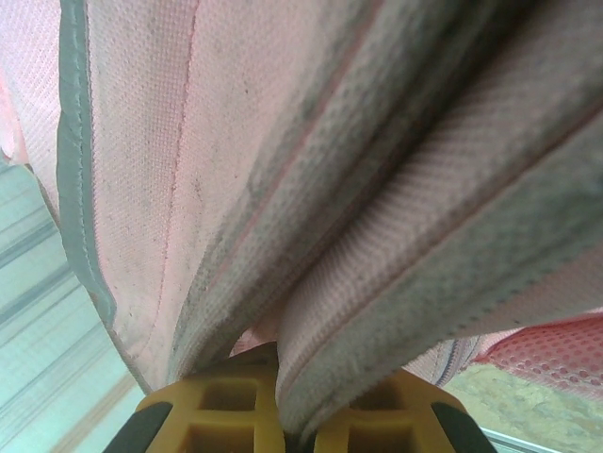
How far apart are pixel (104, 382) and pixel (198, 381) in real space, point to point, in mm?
684 mm.
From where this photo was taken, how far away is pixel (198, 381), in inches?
2.7 in.
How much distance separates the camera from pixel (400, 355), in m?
0.048 m.
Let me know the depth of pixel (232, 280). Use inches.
2.4 in.
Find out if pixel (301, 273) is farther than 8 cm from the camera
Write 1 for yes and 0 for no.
0
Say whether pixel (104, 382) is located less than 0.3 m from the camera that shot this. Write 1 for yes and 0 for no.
0
